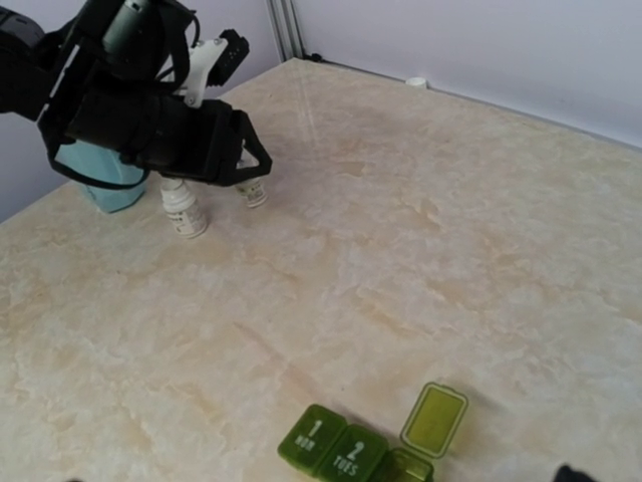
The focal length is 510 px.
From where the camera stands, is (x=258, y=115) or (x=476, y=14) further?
(x=258, y=115)

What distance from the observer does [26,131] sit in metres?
0.647

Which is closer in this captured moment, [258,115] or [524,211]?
[524,211]

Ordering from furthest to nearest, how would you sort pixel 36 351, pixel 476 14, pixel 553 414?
pixel 476 14, pixel 36 351, pixel 553 414

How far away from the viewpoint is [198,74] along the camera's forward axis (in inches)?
16.34

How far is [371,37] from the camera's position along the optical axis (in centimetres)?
74.2

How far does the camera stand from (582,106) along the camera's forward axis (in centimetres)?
54.1

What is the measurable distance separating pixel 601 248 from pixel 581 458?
0.188 metres

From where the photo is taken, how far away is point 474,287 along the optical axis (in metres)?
0.388

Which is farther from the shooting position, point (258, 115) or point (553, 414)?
point (258, 115)

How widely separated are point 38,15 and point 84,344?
462mm

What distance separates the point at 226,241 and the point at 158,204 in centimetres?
13.0

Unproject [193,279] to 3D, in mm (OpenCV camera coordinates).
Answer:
(-113, 35, 461)

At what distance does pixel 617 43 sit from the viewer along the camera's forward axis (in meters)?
0.467

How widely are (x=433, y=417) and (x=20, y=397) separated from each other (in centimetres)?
33.8

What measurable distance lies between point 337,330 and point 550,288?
167 mm

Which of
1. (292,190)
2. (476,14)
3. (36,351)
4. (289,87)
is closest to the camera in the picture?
(36,351)

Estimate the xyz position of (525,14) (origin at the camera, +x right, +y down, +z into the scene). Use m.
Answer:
(0.239, -0.259, 0.532)

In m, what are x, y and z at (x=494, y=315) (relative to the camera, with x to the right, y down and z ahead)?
(0.131, 0.055, 0.364)

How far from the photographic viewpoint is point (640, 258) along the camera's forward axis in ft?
1.222

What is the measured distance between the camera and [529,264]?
15.52 inches

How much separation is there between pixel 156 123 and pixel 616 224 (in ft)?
1.280

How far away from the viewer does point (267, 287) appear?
0.435 metres
